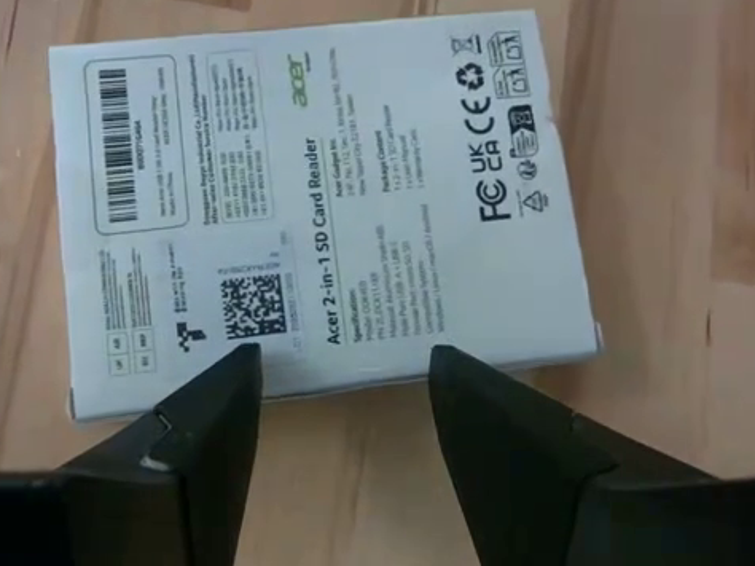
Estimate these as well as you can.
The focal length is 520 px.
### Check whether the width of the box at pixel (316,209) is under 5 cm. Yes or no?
No.

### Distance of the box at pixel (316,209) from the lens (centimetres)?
Around 10.7 cm.

